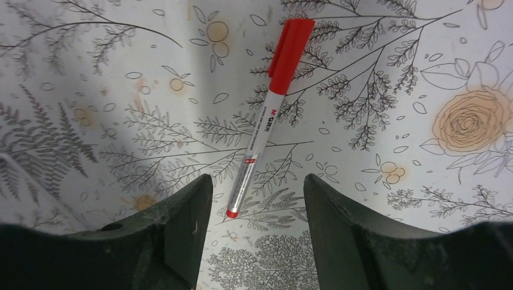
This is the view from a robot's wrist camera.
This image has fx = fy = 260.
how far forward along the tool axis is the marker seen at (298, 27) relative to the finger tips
Approximately 5.2 centimeters.
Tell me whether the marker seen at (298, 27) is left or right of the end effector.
Right.
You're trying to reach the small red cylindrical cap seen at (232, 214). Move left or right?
left
